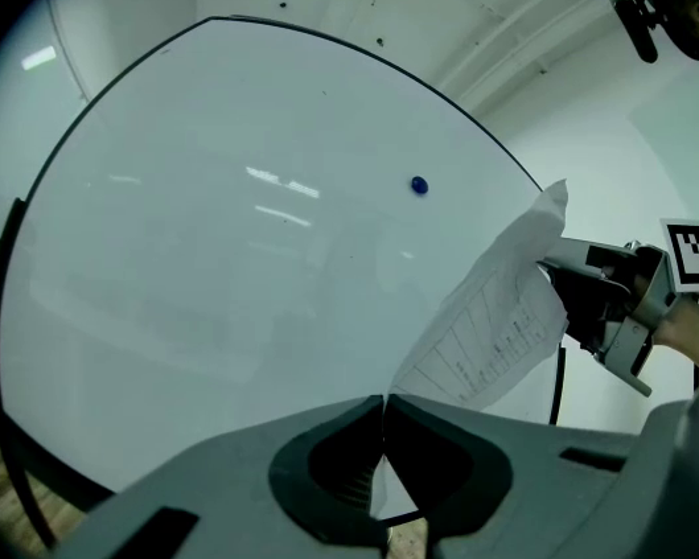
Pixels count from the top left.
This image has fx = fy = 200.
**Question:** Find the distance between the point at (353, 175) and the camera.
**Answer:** 25.0 centimetres

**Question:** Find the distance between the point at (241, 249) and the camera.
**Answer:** 19.2 centimetres

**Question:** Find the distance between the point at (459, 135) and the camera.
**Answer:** 37.0 centimetres

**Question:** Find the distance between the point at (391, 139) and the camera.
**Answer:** 28.9 centimetres

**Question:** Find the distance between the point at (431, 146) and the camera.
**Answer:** 32.1 centimetres

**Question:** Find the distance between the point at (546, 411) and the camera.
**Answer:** 31.8 centimetres

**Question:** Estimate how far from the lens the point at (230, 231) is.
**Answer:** 19.2 centimetres

